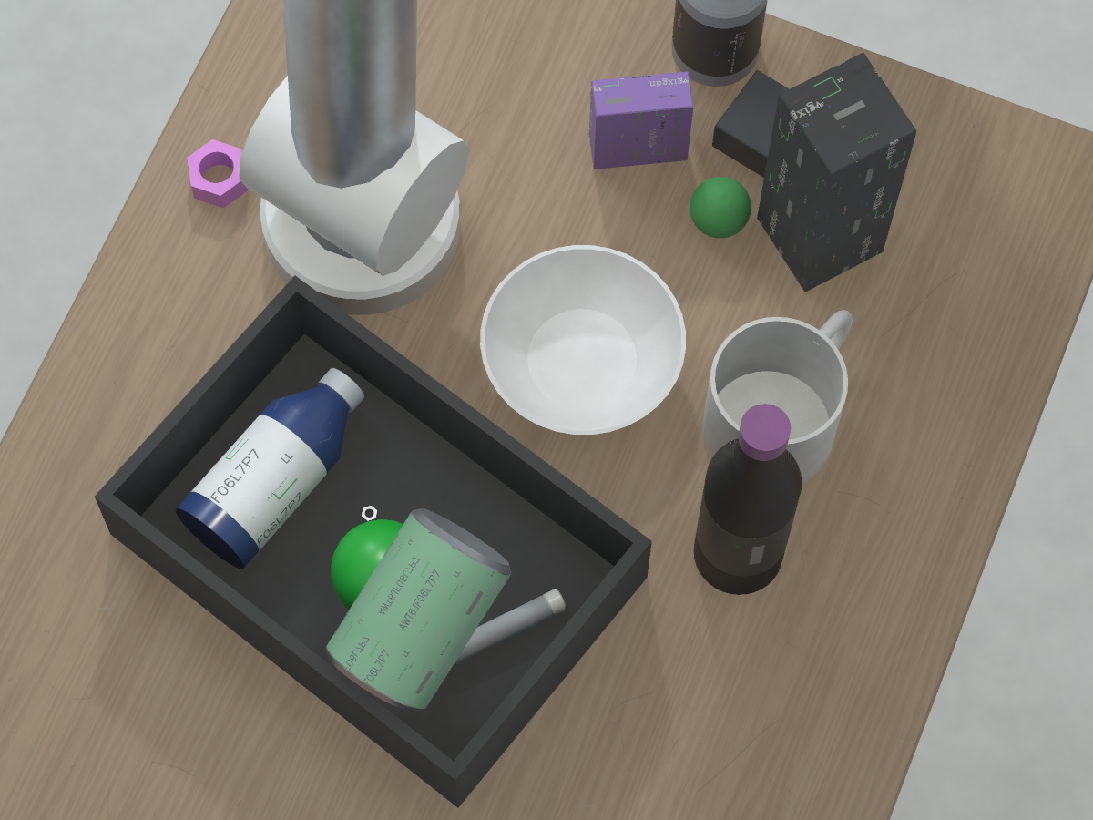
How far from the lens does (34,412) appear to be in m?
1.91

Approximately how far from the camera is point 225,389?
1.86 m

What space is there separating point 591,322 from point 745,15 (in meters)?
0.23

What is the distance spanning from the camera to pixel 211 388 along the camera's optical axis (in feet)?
6.03

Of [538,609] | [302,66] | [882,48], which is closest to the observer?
[302,66]

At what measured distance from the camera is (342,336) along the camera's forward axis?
1870 millimetres

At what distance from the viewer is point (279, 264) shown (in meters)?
1.92

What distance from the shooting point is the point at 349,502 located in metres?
1.88

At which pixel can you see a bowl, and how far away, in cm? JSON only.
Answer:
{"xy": [583, 340], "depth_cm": 192.4}

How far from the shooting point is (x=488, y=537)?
1872 millimetres

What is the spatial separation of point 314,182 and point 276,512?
0.712 feet

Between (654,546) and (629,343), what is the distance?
0.481 ft

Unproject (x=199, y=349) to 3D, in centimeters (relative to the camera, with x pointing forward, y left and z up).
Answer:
(192.4, 23.8, 4.2)

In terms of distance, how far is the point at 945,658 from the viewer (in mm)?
1847

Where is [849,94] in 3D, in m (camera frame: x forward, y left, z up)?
(1.791, -0.194, 0.202)

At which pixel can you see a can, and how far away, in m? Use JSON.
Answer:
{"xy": [418, 610], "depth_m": 1.730}

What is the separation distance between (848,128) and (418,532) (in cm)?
37.6

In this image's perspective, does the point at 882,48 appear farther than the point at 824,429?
Yes

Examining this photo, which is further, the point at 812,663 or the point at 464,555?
the point at 812,663
